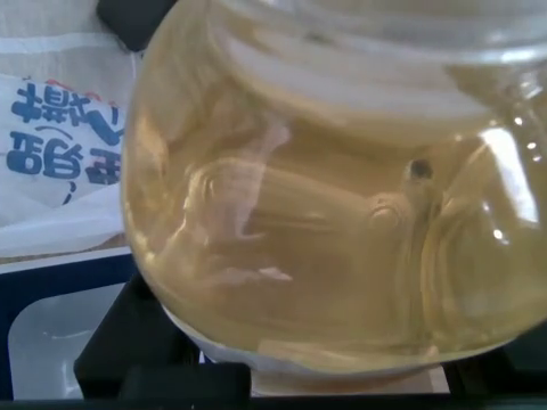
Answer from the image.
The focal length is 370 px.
(1) Distance from the scanner at (25, 330) to the shopping bag at (14, 125)? (in meters) Number only.
Solution: 0.11
(2) Estimate the camera's range to the scanner at (25, 330). (in meters) Number only.
Solution: 0.12
(3) Tell me the distance from the viewpoint to the shopping bag at (14, 125). (in meters) Number only.
Solution: 0.18
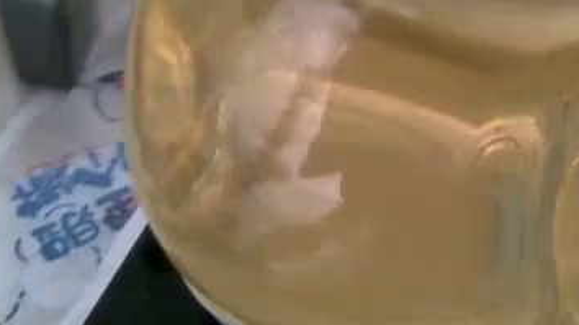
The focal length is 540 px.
(4) Distance from the point at (5, 7) to the point at (40, 144)? (in meters) Number only.
Solution: 0.09
(5) Estimate the camera's range to the point at (40, 144). (in meters) Number only.
Solution: 0.34
(6) Tell me the distance from the viewpoint to the point at (4, 155). (in meters) Number only.
Solution: 0.33
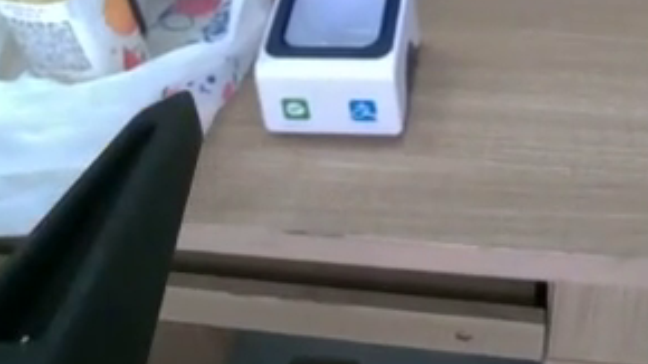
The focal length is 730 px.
(7) Distance from the point at (608, 219) to the scanner at (338, 48)? (in meters) Number only.
Solution: 0.20
(8) Estimate the camera's range to the scanner at (338, 48). (in meters) Number only.
Solution: 0.47
(9) Tell me the distance from the viewpoint to the point at (593, 168). (in meters) Number only.
Solution: 0.45
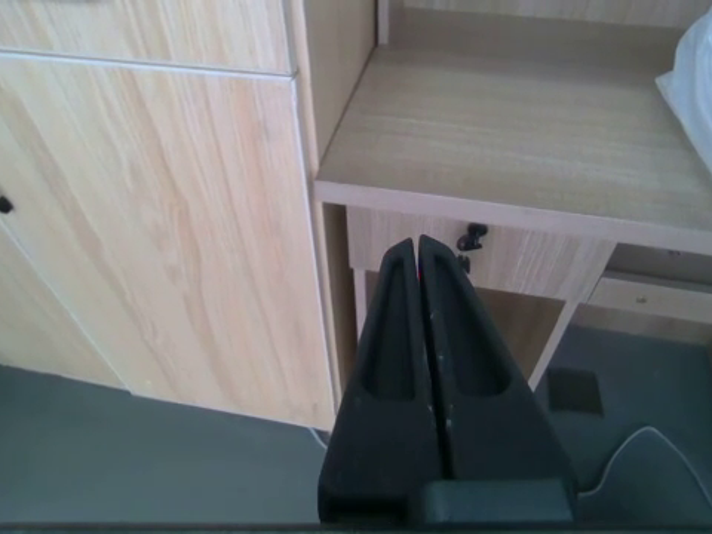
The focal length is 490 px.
(10) Distance from the grey floor at (70, 447) to the point at (677, 462)? (in meters) Number only.
Solution: 1.25
(11) Estimate the camera's range to the grey floor at (70, 447). (in meters) Number only.
Solution: 0.97
(12) Tell me the distance from the viewpoint to the point at (677, 462). (in meters) Number only.
Solution: 1.01
